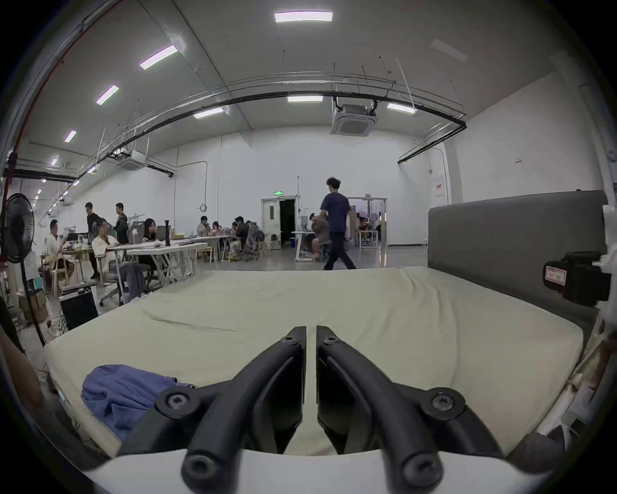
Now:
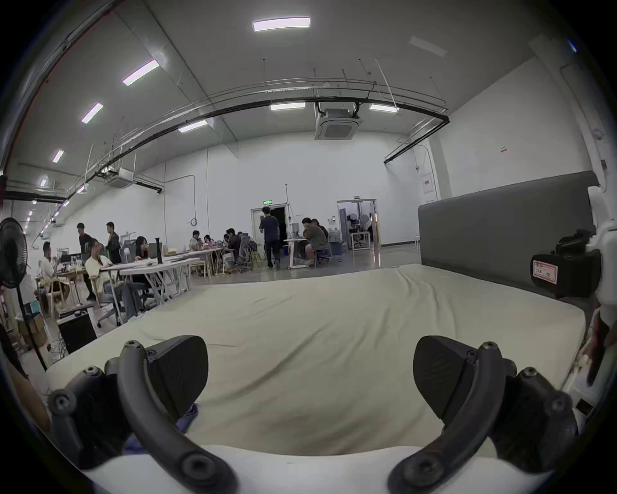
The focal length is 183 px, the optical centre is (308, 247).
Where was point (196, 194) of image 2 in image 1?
[207, 181]
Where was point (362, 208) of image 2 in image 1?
[372, 206]
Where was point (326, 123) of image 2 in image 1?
[342, 119]
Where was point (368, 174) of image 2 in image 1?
[380, 173]
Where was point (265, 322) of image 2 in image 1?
[269, 310]
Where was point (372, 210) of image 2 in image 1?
[382, 209]
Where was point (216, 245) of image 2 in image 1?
[224, 232]
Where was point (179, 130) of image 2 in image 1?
[194, 116]
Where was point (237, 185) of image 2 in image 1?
[249, 174]
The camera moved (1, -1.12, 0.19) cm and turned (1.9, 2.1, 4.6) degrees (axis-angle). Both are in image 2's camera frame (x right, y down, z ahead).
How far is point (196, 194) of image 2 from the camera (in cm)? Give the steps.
Same point in image 1: (207, 181)
Lens distortion: too large to triangulate
Depth by eye ≈ 681.2 cm
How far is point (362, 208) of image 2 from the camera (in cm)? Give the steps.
Same point in image 1: (372, 206)
Lens distortion: small
Without the rotation = (372, 206) rotated by (-1.9, -2.1, -4.6) degrees = (361, 208)
Parallax in x = 361 − 362 = -1 px, too small to triangulate
Depth by eye ≈ 745.4 cm
